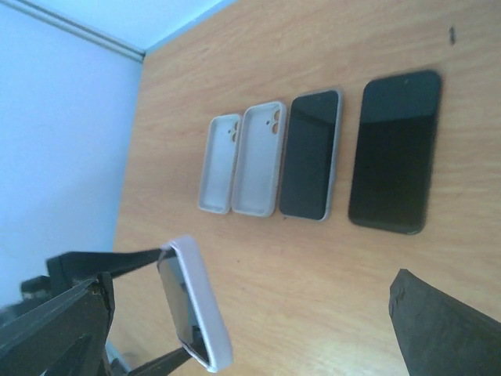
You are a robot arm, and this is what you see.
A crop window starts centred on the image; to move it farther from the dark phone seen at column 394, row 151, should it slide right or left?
Left.
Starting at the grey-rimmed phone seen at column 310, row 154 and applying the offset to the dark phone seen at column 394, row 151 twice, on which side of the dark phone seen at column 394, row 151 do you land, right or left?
Right.
